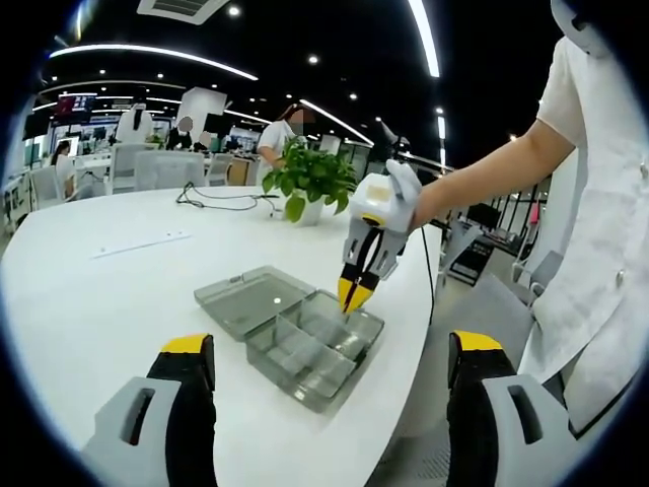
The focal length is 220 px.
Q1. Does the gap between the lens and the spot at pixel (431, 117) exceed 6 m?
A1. Nope

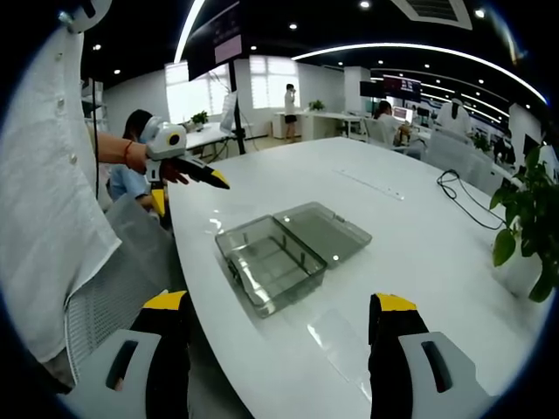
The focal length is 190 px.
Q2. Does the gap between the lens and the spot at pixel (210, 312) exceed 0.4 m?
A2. Nope

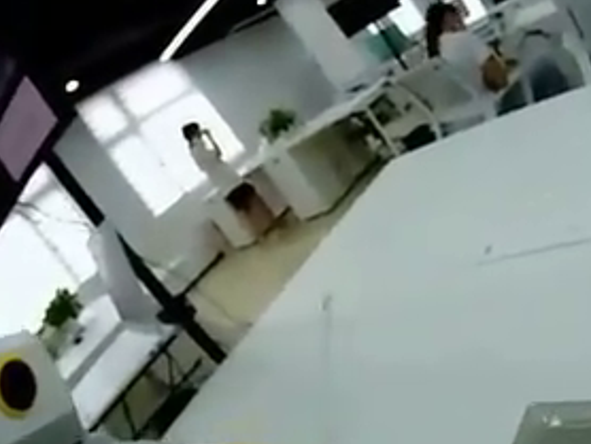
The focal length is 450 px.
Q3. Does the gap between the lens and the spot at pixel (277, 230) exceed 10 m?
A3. Nope

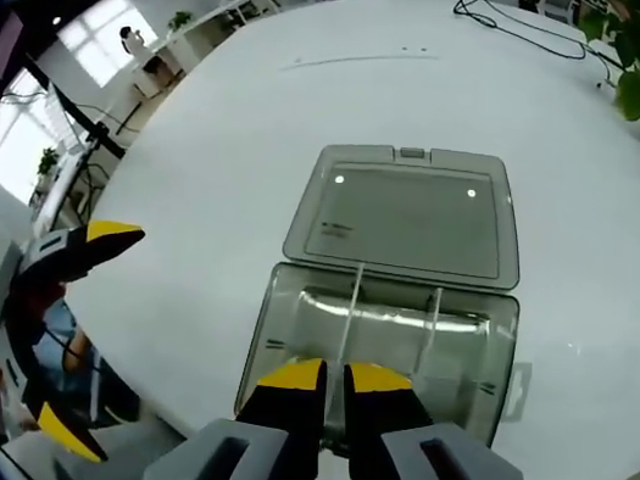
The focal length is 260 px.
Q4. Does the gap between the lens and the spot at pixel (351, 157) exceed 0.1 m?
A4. Yep

